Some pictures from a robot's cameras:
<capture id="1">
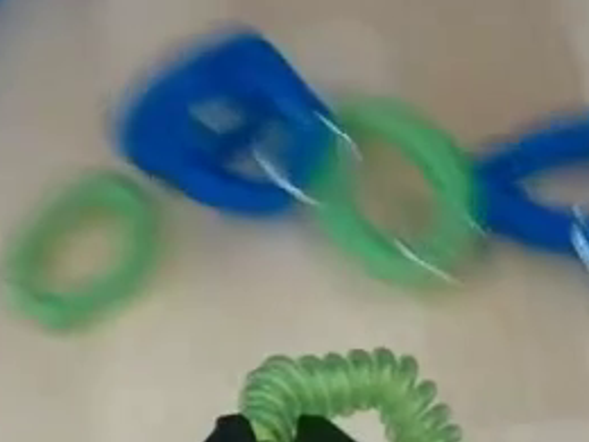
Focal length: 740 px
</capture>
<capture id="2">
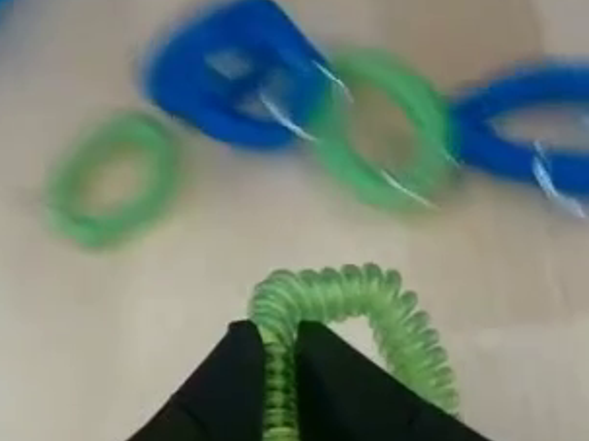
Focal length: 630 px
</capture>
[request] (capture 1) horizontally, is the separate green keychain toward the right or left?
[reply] left
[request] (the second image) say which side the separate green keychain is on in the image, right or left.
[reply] left
